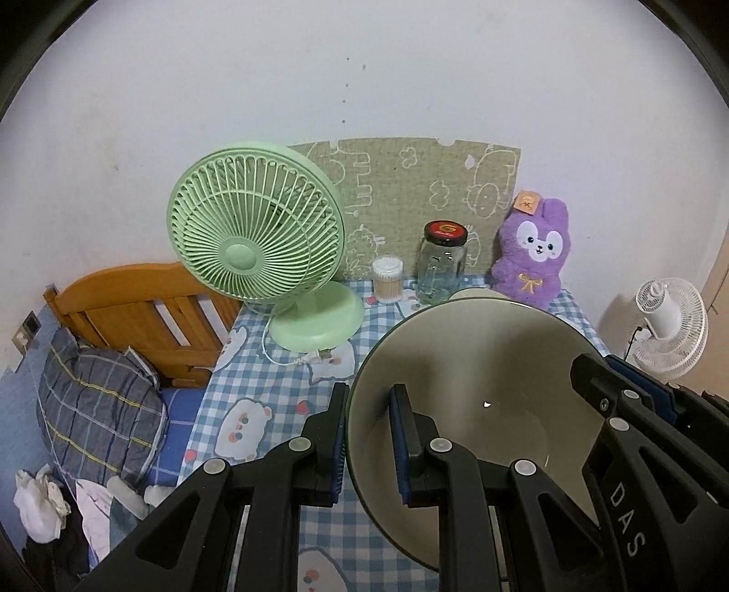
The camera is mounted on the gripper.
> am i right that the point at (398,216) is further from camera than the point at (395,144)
Yep.
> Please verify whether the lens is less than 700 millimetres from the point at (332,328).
Yep.
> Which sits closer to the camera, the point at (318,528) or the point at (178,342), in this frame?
The point at (318,528).
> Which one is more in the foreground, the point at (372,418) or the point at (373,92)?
The point at (372,418).
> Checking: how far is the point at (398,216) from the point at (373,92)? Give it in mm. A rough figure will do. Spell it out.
Two hundred twenty-five millimetres.
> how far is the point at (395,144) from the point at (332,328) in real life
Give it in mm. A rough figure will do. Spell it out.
Three hundred fifteen millimetres.
